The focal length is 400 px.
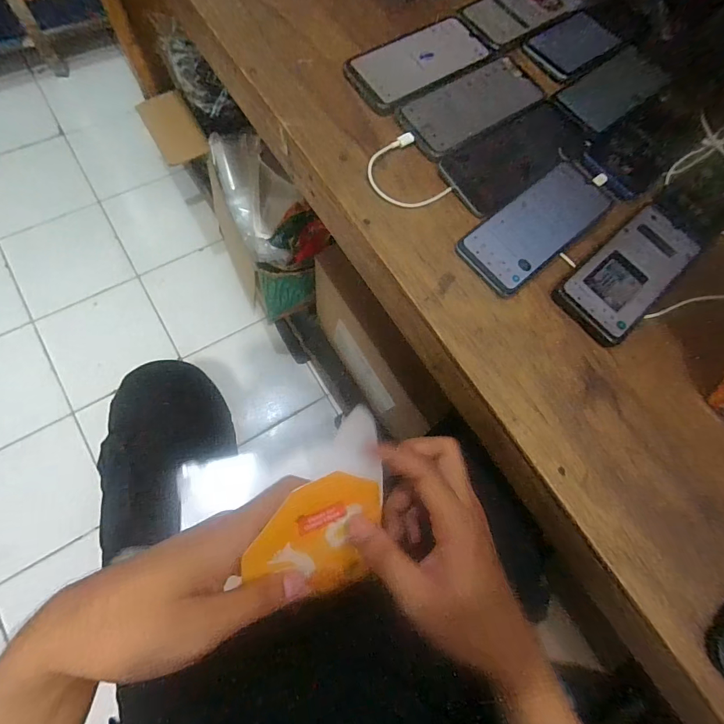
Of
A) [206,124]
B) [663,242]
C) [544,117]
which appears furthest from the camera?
[206,124]

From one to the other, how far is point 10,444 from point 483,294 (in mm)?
1218

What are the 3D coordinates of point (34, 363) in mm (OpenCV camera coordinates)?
(-880, 4, 1072)

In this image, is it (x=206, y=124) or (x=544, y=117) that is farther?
(x=206, y=124)

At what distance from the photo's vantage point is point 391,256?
1.276ft

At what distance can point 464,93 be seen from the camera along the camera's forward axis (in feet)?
1.470

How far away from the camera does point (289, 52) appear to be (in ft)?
1.492

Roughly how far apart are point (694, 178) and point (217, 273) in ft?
3.691

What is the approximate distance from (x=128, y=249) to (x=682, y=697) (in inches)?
56.46

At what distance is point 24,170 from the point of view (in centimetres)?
125.6

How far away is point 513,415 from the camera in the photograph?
353 mm

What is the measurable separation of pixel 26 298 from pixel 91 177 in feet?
1.452

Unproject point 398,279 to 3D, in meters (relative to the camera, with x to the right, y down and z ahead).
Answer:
(0.036, -0.079, 0.384)

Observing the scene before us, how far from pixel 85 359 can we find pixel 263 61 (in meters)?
0.974

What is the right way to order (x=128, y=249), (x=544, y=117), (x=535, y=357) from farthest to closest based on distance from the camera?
(x=128, y=249) > (x=544, y=117) > (x=535, y=357)

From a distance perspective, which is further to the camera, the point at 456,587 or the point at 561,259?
the point at 561,259

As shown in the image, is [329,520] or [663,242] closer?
[329,520]

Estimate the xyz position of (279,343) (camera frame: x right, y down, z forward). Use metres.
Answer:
(-0.237, -0.053, 1.146)

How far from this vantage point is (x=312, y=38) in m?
0.464

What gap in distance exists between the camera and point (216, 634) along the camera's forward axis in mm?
201

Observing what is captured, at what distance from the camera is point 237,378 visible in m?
1.145

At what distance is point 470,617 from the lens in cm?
23.7

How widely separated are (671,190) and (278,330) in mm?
909
